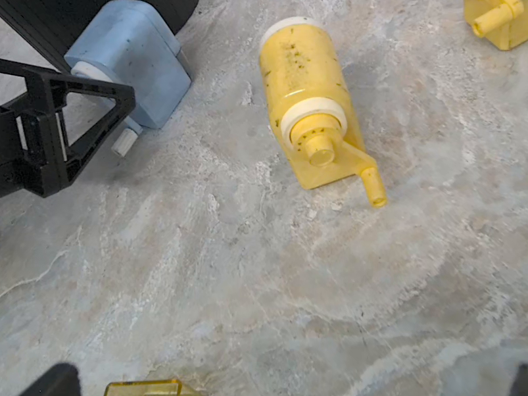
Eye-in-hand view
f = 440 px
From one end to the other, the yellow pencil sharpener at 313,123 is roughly ninety-seven millimetres.
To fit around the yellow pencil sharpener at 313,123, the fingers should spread forty-four millimetres.
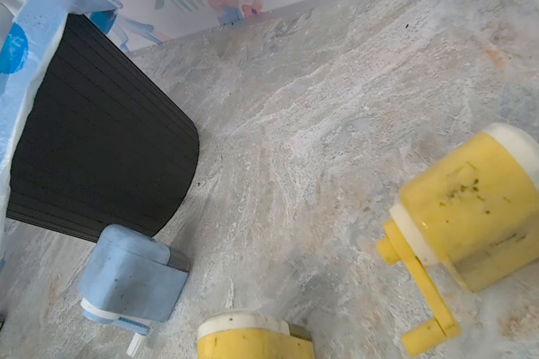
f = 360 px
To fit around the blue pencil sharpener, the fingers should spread eighty-six millimetres.
